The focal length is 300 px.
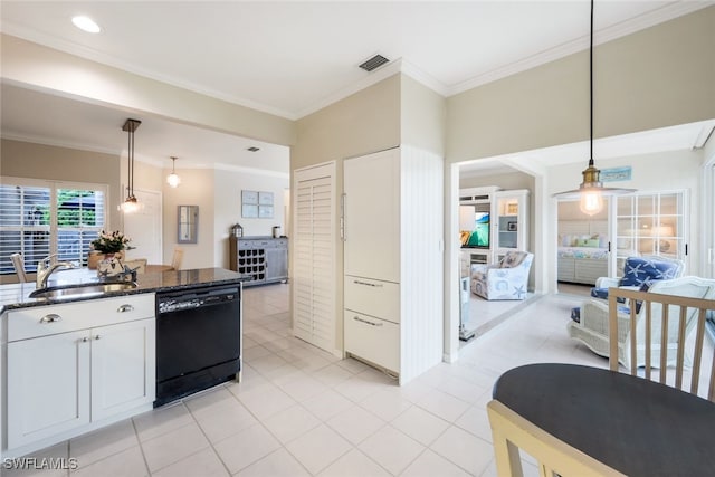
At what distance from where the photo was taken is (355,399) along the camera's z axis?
2400 mm

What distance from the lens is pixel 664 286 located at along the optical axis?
259 centimetres

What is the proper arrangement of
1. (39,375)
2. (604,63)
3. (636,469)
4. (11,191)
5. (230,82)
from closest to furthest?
(636,469) → (39,375) → (604,63) → (230,82) → (11,191)

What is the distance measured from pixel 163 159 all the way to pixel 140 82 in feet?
12.9

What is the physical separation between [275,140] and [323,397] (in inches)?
107

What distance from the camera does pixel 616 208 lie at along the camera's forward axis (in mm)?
5512

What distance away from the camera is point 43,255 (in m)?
4.68

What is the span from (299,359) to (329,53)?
285 cm

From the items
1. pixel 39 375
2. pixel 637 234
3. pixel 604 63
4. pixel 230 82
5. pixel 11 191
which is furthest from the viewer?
pixel 637 234

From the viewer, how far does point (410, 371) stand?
105 inches

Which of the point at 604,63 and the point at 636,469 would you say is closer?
the point at 636,469

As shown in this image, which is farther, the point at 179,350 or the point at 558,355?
the point at 558,355

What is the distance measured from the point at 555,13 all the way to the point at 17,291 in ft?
13.4

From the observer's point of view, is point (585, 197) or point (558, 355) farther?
point (558, 355)

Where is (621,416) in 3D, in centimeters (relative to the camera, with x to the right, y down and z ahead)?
(92, 62, 104)

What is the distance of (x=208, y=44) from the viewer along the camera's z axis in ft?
7.44

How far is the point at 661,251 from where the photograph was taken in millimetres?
5031

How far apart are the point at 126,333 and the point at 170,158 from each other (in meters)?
4.87

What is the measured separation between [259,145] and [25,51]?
2930mm

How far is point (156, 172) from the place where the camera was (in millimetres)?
6109

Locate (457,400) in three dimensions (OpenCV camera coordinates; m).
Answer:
(0.79, 1.28, 2.38)

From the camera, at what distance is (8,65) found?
206cm

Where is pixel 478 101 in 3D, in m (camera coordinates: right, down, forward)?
(1.12, -1.27, 2.77)
